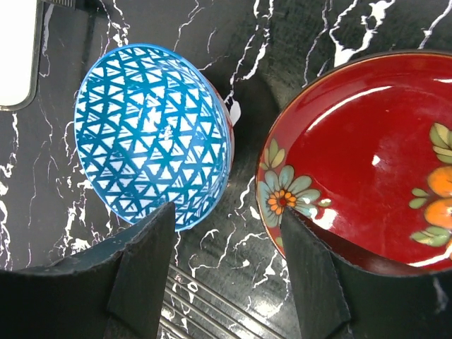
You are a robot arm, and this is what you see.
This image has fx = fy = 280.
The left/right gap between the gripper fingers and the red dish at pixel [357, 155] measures 83 millimetres to the right.
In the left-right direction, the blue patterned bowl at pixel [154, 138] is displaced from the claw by 57 millimetres to the left.
